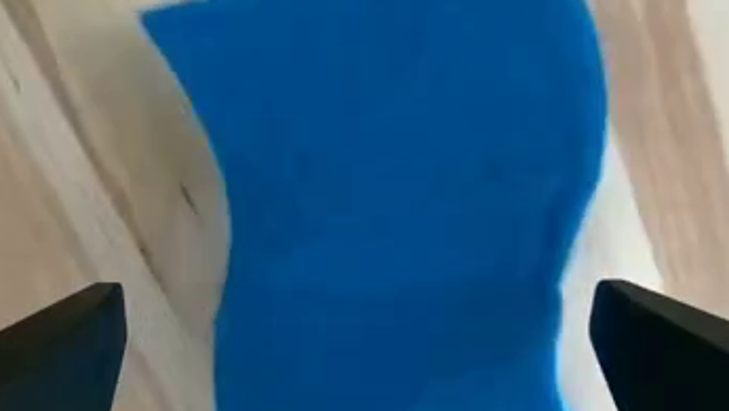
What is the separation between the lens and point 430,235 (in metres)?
0.12

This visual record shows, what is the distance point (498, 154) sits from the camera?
4.75 inches

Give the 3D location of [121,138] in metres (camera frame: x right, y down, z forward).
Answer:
(-0.044, -0.012, 0.120)

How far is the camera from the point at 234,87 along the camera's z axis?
0.12 m

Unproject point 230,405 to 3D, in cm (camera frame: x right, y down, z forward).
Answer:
(-2.7, 4.0, 13.6)

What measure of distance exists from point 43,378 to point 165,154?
0.175ft

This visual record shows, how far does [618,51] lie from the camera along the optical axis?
0.12m

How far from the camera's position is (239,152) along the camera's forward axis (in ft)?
0.39

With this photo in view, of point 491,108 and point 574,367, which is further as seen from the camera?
point 574,367

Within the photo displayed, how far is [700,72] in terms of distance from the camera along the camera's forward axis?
0.12 m

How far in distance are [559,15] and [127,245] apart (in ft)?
0.28

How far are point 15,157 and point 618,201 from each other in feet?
0.36

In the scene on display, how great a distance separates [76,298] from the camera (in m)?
0.09

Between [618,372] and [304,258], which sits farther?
[304,258]

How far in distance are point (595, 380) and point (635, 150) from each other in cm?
4.7

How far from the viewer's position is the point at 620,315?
103mm

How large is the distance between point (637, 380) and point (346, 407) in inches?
2.28

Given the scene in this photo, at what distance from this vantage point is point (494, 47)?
0.12 meters

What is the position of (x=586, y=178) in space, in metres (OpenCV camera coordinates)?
(0.039, -0.005, 0.123)

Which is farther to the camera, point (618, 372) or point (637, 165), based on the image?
point (637, 165)

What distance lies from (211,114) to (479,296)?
0.06 m
